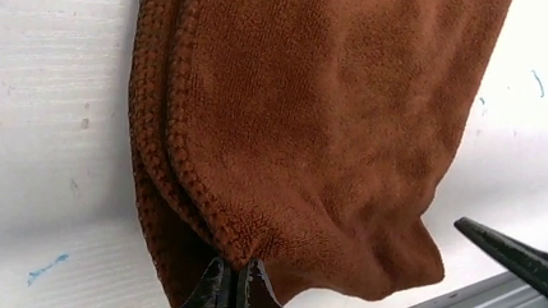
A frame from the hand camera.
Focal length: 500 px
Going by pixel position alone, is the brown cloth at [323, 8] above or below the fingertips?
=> above
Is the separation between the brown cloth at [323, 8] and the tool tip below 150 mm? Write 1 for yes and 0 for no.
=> 1
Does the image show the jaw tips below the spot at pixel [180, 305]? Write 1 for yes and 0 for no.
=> 0
